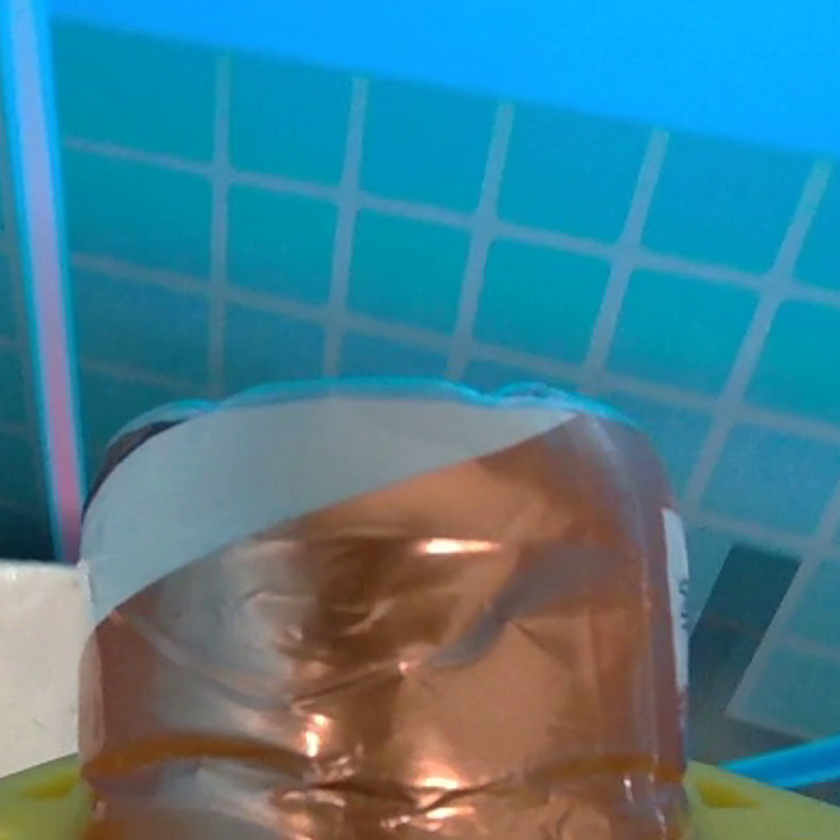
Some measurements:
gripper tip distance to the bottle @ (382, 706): 3.4 centimetres
